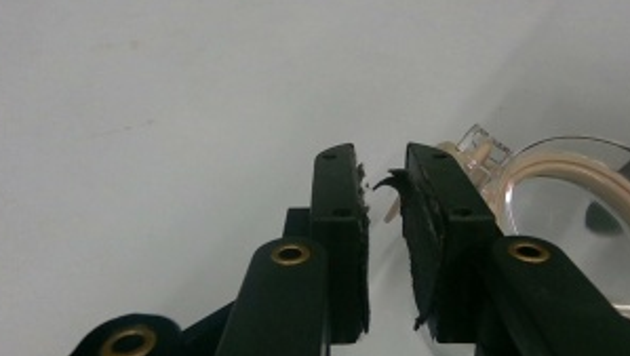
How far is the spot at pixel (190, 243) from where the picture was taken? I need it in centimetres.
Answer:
25.0
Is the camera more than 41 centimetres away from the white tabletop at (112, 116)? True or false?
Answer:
false
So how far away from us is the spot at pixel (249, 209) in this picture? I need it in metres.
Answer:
0.264
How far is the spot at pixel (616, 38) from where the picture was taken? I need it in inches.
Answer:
14.9
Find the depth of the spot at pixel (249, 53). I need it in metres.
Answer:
0.333
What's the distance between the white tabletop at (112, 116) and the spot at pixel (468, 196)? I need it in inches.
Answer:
10.2
